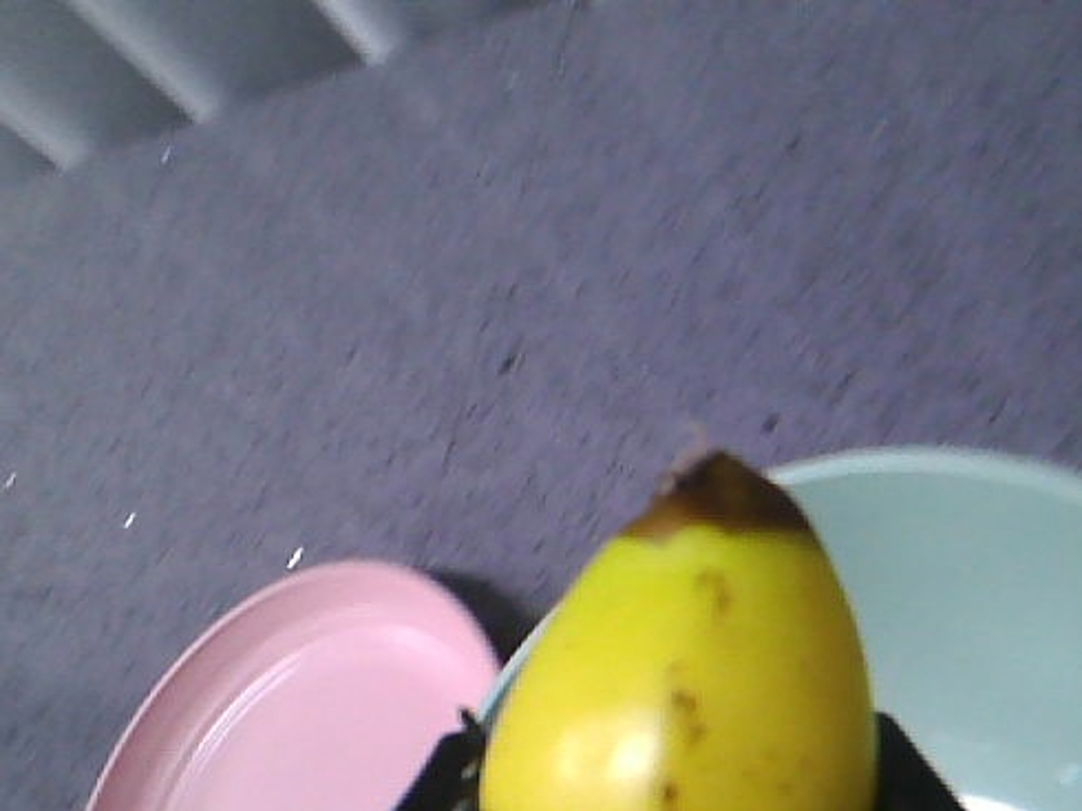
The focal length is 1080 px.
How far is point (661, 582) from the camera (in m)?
0.090
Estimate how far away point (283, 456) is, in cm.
50.2
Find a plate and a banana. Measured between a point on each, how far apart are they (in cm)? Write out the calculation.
Plate: pixel (292, 728), depth ≈ 41.5 cm
Banana: pixel (679, 763), depth ≈ 8.2 cm
Offset in the image plane ≈ 14.7 cm
Depth offset = 41.5 - 8.2 = 33.3 cm
Total distance = sqrt(offset in the image plane^2 + depth offset^2) = sqrt(14.7^2 + 33.3^2) = 36.4 cm
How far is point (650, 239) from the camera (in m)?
0.443
